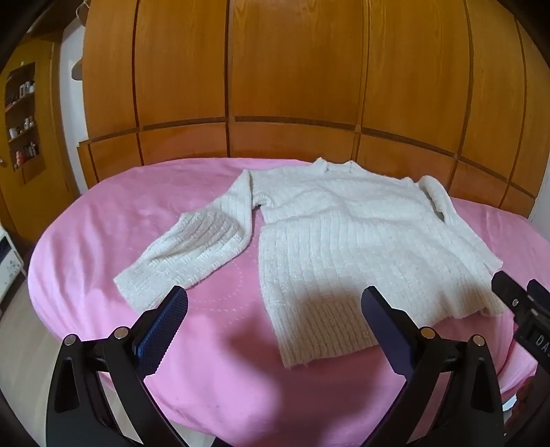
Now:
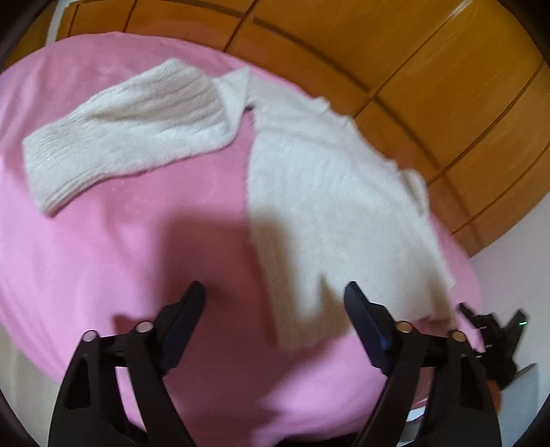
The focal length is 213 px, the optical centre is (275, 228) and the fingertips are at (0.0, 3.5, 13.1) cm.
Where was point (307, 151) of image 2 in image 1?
[299, 229]
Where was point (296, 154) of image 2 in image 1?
[290, 237]
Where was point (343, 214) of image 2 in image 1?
[342, 264]
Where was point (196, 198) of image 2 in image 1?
[230, 292]
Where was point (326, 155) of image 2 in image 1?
[317, 224]
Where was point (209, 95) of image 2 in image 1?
[218, 222]
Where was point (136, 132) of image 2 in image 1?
[183, 261]
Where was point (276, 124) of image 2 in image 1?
[279, 213]
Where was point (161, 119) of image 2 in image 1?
[195, 248]
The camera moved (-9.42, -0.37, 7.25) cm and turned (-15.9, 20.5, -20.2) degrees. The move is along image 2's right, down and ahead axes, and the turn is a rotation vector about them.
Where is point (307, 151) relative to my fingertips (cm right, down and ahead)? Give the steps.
In image 1: (299, 229)
Lens distortion: small
Without the rotation = (299, 229) rotated by (15.9, -20.5, 20.2) degrees = (231, 163)
Disparity in x = 231 - 307 = -76 px
Pixels from centre = 231 - 275 = -44 px
Depth = (focal length * move right - pixels from centre * move ahead) / disparity = (213 * (-9.42) - (-44) * 7.25) / (-76) = (-2006.46 - (-319)) / (-76) = -1687.46 / (-76) = 22.2 cm
Right of the camera: about 3.5 cm
Down from the camera: about -8.5 cm
Offset = (right, down, depth) - fingertips = (3.5, -8.5, 22.2) - (0.0, 3.5, 13.1) = (3.5, -12.0, 9.1) cm
Between the fingers? no
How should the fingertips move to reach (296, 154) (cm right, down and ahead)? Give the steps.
In image 1: (290, 237)
Lens distortion: small
Without the rotation = (290, 237) rotated by (15.9, -20.5, 20.2) degrees = (219, 168)
Disparity in x = 219 - 296 = -77 px
Pixels from centre = 219 - 275 = -56 px
Depth = (focal length * move right - pixels from centre * move ahead) / disparity = (213 * (-9.42) - (-56) * 7.25) / (-77) = (-2006.46 - (-406)) / (-77) = -1600.46 / (-77) = 20.8 cm
Right of the camera: about 2.2 cm
Down from the camera: about -7.6 cm
Offset = (right, down, depth) - fingertips = (2.2, -7.6, 20.8) - (0.0, 3.5, 13.1) = (2.2, -11.1, 7.7) cm
Between the fingers? no
